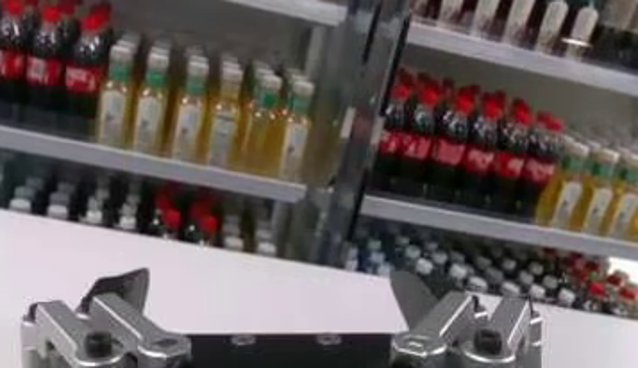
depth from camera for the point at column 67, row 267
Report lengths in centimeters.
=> 51.7 cm
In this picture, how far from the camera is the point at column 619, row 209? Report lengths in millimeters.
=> 1404 mm
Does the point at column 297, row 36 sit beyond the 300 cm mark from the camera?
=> No
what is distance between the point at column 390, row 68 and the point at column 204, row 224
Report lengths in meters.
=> 0.487 m
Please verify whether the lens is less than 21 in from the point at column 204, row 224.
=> No
